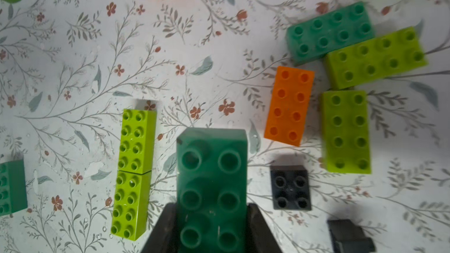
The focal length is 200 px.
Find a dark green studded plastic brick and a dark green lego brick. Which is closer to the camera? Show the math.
Dark green studded plastic brick: pixel (8, 185), depth ≈ 26.1 cm
Dark green lego brick: pixel (211, 149), depth ≈ 8.9 cm
Comparison: 8.9 < 26.1
Closer: dark green lego brick
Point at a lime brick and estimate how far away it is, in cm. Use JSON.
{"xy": [343, 104], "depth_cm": 16.3}
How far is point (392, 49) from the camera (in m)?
0.16
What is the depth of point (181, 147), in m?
0.09
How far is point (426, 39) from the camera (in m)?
0.17
